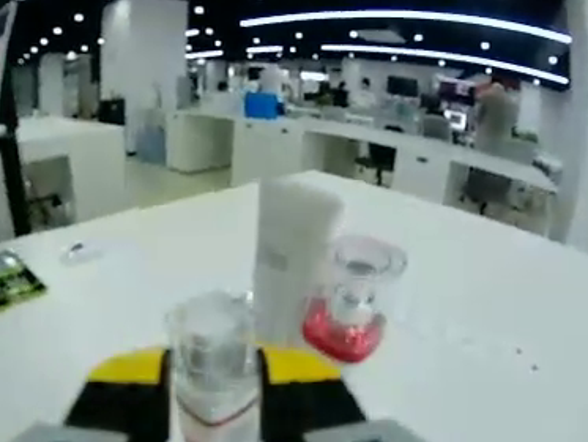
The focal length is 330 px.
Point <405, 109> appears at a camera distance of 16 feet.
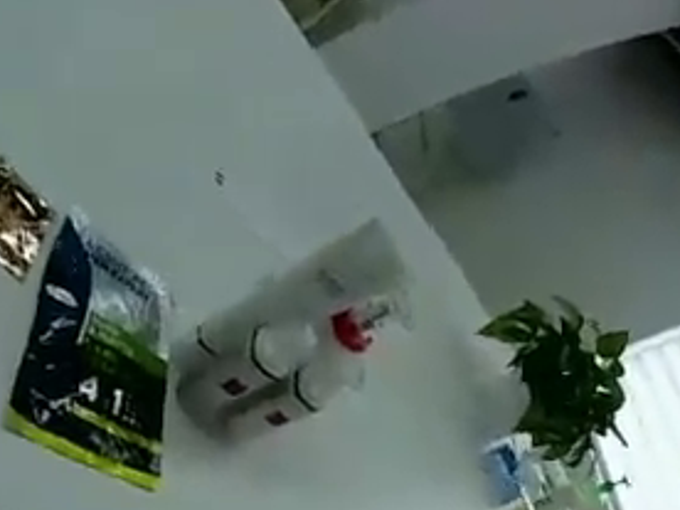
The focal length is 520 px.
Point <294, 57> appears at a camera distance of 3 feet.
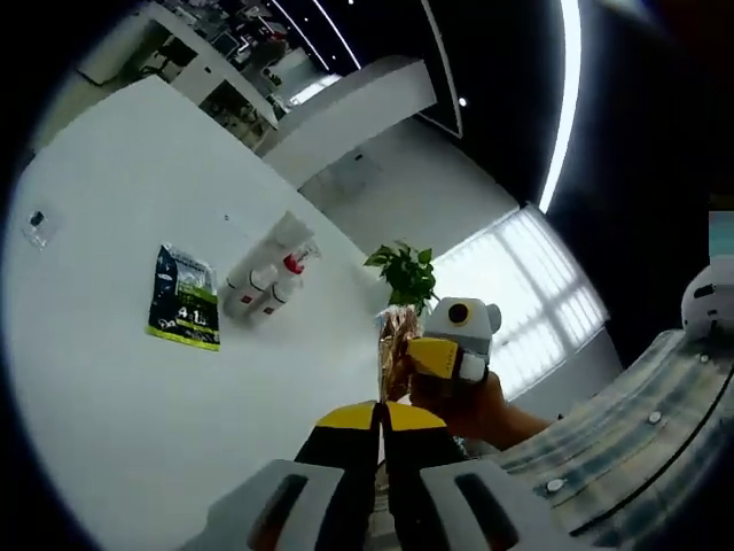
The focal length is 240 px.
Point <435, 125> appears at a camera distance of 10 feet.
